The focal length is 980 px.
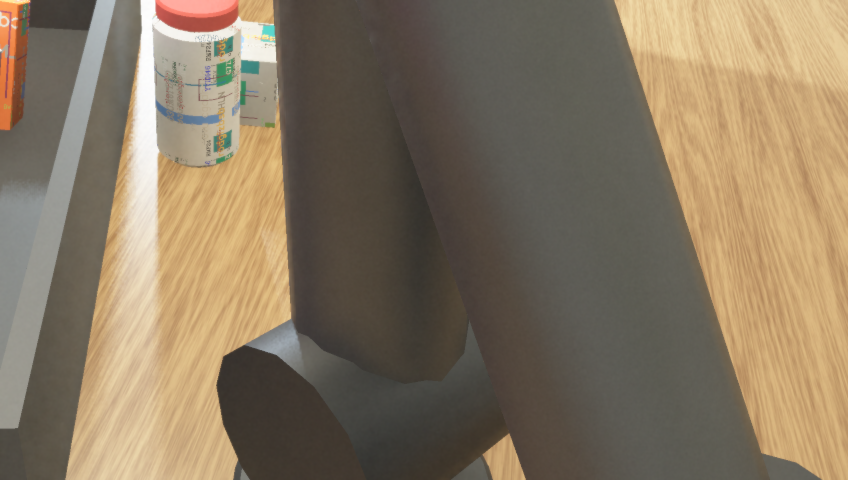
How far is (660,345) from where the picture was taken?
30.7 centimetres

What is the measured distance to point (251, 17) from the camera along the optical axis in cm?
99.7

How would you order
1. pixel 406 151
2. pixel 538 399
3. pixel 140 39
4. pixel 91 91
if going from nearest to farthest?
pixel 538 399, pixel 406 151, pixel 91 91, pixel 140 39

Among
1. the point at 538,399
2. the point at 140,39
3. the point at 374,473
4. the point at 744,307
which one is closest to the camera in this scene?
the point at 538,399

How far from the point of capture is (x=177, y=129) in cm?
75.3

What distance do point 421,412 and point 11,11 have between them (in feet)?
1.581

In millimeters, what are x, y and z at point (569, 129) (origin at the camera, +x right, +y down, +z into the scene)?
(44, -34, 298)

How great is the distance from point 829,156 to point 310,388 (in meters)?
0.696

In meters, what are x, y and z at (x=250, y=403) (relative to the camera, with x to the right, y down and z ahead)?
(-0.080, 0.075, 0.450)

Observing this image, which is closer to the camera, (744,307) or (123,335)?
(123,335)

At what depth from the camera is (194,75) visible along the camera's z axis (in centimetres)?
72.3

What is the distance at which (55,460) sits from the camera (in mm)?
504

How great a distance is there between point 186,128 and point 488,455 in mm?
348

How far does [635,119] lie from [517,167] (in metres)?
0.043

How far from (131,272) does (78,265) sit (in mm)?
104

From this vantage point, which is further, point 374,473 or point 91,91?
point 91,91

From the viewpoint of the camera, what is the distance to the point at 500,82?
0.296 metres

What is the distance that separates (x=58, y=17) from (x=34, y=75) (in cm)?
9.0

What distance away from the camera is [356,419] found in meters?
0.405

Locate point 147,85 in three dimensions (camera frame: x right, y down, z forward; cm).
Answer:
(-24.5, -13.7, 86.8)

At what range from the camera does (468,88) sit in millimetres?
298

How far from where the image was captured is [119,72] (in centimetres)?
76.0
